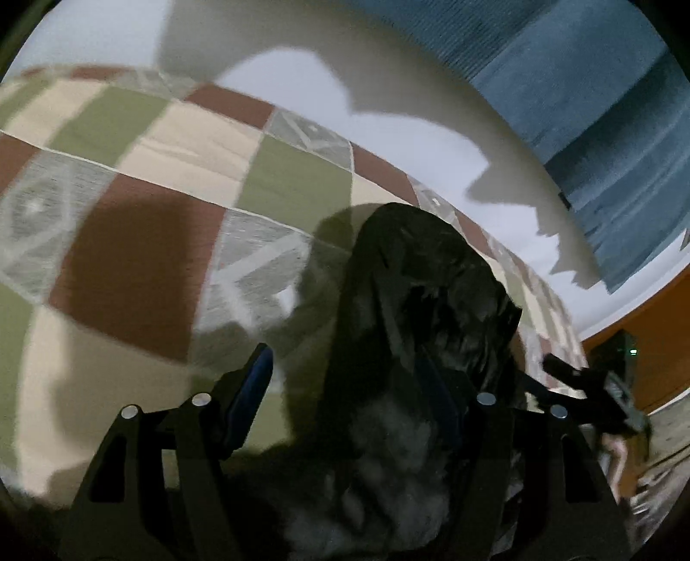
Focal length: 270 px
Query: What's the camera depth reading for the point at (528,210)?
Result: approx. 488 millimeters
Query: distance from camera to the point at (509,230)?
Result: approx. 535 millimeters
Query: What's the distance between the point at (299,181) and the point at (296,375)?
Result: approx. 151 millimeters
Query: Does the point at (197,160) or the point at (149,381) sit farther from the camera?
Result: the point at (197,160)
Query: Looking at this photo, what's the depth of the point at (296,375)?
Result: approx. 133 millimeters
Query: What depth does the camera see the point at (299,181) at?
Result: approx. 206 millimeters
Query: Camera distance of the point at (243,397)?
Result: approx. 79 millimeters
